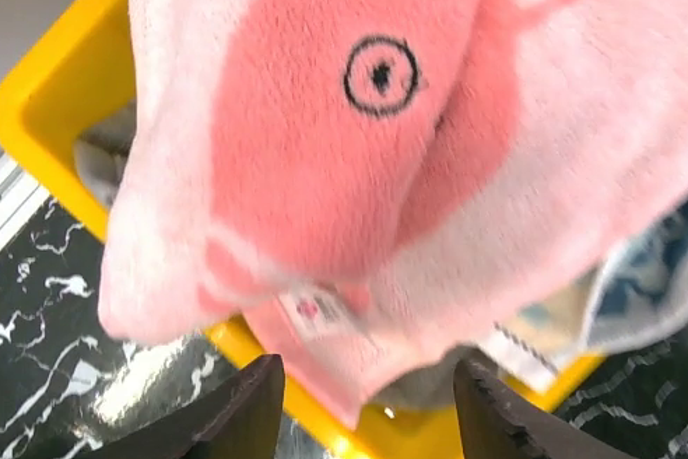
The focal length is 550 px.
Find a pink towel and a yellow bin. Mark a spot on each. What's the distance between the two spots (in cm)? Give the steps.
Pink towel: pixel (375, 87), depth: about 14.8 cm
Yellow bin: pixel (73, 80), depth: about 21.2 cm
Gap in the image plane: about 12.2 cm
Depth gap = 21.2 - 14.8 = 6.4 cm
Distance = sqrt(gap in the image plane^2 + depth gap^2) = sqrt(12.2^2 + 6.4^2) = 13.8 cm
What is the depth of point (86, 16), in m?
0.201
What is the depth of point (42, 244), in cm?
27.3
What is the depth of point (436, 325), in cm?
21.3
